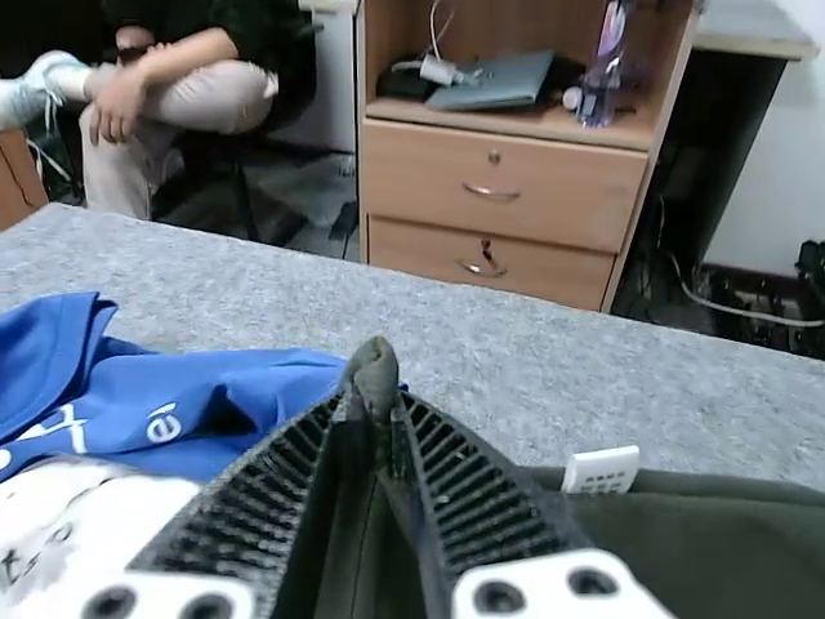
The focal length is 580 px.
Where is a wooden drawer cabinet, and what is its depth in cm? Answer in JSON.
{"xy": [509, 181], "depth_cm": 104.4}
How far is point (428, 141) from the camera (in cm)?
104.3
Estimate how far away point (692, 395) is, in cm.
34.0
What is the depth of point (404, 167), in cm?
108.7
